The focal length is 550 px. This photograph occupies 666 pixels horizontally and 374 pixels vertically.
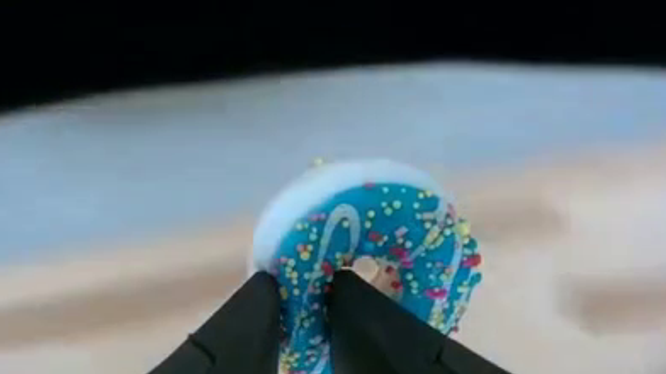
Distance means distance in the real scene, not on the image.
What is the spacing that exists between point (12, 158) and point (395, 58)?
0.133m

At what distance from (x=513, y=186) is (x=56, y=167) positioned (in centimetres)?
15.2

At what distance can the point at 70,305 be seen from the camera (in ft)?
0.617

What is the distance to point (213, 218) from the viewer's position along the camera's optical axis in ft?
0.602

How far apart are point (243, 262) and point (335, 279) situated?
9.2 cm

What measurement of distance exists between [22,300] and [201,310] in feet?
0.220

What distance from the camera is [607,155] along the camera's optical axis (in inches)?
7.23

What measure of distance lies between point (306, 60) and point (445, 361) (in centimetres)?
12.1

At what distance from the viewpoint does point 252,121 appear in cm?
17.8

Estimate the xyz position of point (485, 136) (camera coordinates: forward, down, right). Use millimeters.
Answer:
(181, -16, 47)

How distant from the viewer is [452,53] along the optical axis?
17.5 centimetres

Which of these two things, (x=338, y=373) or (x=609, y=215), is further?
(x=609, y=215)

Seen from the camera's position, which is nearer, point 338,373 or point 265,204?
point 338,373

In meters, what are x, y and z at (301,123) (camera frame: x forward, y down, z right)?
(0.178, -0.020, -0.011)

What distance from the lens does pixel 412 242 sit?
11.2 centimetres

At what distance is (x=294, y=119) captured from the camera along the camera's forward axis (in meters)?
0.178

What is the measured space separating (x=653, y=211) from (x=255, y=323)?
0.512ft

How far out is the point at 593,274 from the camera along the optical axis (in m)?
0.191

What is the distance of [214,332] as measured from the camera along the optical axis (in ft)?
0.245

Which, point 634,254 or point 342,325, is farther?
point 634,254

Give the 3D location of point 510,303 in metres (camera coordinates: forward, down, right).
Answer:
(0.192, 0.039, 0.058)
